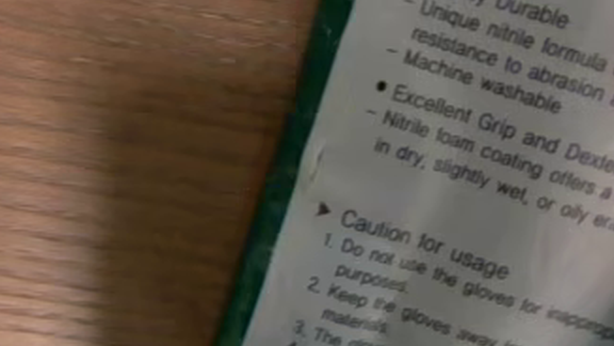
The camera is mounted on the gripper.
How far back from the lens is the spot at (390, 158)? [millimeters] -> about 83 mm
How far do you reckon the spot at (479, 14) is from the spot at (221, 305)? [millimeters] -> about 58 mm
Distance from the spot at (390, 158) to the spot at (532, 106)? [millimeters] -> about 19 mm
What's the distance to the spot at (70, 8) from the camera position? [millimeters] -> about 94 mm
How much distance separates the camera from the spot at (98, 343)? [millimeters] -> about 98 mm
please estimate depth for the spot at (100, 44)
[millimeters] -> about 94 mm
